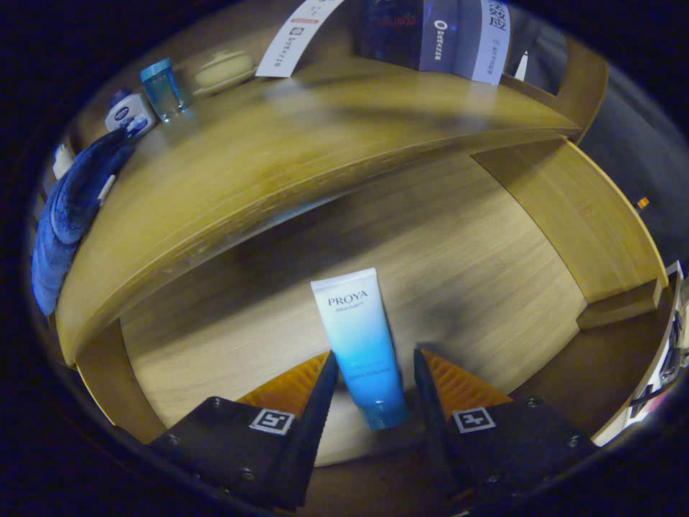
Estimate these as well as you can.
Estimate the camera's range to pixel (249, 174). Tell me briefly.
Pixel (249, 174) has a depth from the camera of 7.6 cm.
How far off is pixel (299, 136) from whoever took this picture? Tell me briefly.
Pixel (299, 136) is at a depth of 8.4 cm.
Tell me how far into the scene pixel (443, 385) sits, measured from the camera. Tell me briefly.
The depth of pixel (443, 385) is 9.0 cm.
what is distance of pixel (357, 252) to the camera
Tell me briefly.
Seen from the camera, pixel (357, 252) lies at a depth of 18.3 cm.
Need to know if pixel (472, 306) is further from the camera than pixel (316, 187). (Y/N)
Y
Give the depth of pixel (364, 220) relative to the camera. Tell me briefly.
The estimated depth of pixel (364, 220) from the camera is 19.6 cm.
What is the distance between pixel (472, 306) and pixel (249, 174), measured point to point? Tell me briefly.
The estimated distance from pixel (249, 174) to pixel (472, 306) is 16.9 cm.
